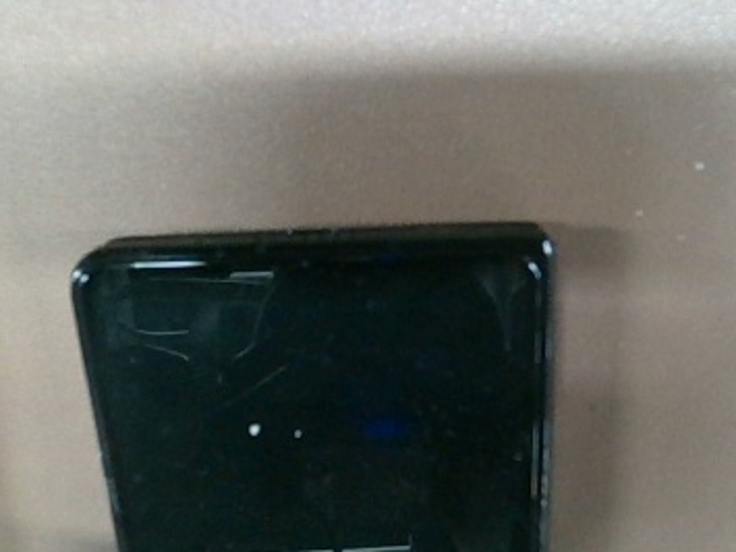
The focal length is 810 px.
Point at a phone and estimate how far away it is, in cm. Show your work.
Location: (320, 403)
Edge pixels: (119, 533), (542, 533)
Apparent size = 542 - 119 = 423 px
Physical size ≈ 6.7 cm
Depth = focal length * physical size / apparent size = 810 * 6.7 / 423 = 12.8 cm
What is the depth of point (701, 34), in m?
0.109
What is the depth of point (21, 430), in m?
0.152
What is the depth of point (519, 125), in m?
0.117
